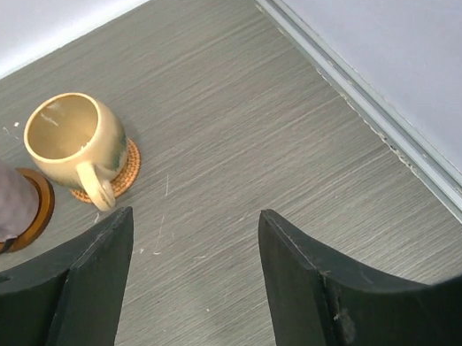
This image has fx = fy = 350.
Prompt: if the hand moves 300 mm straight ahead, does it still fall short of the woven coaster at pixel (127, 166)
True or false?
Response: false

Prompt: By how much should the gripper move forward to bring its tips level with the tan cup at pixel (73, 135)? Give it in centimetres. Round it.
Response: 21 cm or so.

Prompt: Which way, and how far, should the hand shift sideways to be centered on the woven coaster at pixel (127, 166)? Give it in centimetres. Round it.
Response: My estimate is 8 cm to the left.

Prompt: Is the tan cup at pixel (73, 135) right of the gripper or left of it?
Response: Left, no doubt.

